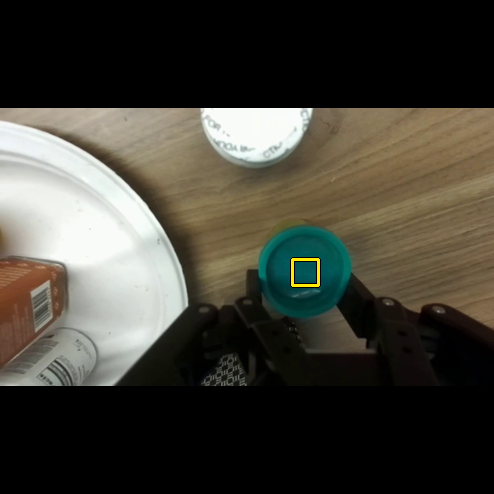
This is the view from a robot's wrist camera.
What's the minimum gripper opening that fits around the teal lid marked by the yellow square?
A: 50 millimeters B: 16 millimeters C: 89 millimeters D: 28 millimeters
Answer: A: 50 millimeters
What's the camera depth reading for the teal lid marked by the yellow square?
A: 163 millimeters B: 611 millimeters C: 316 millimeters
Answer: A: 163 millimeters
